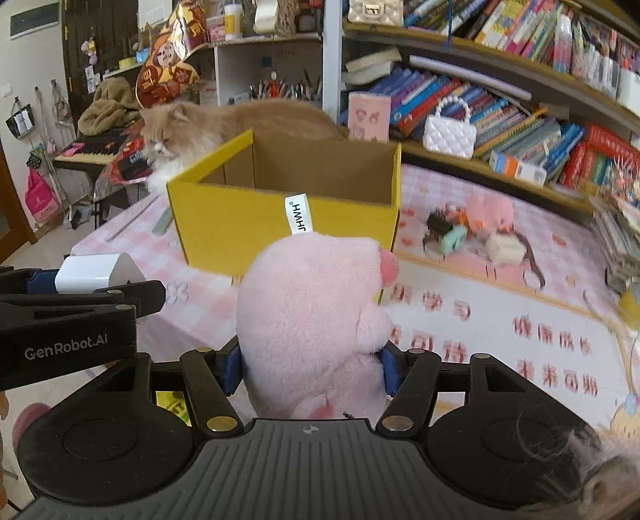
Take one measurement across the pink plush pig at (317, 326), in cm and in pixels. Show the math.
Physical size ≈ 6.0 cm
Opposite edges: (236, 320), (389, 333)
Apparent size = √((389 − 236)² + (333 − 320)²) = 154 px
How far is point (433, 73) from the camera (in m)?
0.571
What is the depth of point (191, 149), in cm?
49.4
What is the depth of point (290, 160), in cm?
45.5
